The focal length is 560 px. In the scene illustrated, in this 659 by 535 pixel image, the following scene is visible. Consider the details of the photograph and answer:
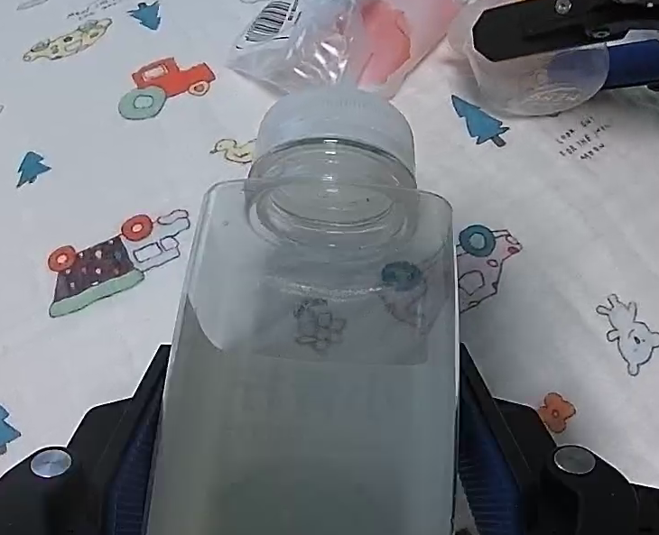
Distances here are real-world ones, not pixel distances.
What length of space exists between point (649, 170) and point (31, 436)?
0.246 metres

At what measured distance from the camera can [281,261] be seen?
104 mm

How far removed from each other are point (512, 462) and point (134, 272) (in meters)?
0.140

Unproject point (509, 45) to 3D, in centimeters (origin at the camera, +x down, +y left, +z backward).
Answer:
(-7.1, -5.9, -16.3)

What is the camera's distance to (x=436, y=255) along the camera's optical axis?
0.108m

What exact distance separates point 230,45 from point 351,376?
0.197 meters

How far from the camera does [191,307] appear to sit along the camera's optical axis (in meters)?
0.102

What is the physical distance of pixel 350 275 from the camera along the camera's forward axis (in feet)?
0.337

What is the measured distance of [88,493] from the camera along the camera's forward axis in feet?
0.237

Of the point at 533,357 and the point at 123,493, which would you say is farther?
the point at 533,357

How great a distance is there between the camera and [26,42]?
0.252 m

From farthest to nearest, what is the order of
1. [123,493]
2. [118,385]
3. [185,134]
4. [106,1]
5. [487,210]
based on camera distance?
[106,1] → [185,134] → [487,210] → [118,385] → [123,493]

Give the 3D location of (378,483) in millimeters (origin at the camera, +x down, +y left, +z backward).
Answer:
(35, -8, -84)

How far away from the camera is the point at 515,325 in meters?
0.167

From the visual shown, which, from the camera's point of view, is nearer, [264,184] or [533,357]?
[264,184]

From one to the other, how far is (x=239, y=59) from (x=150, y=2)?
0.088m

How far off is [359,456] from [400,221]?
4.7 centimetres

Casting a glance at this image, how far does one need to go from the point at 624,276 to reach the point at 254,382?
0.143 meters

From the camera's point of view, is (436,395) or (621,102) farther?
(621,102)

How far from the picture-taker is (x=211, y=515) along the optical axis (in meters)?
0.081

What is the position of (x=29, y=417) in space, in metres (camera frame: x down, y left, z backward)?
(0.049, 0.093, -0.152)

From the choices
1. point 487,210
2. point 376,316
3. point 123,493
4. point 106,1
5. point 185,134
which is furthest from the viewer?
point 106,1

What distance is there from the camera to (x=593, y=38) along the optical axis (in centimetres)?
14.5
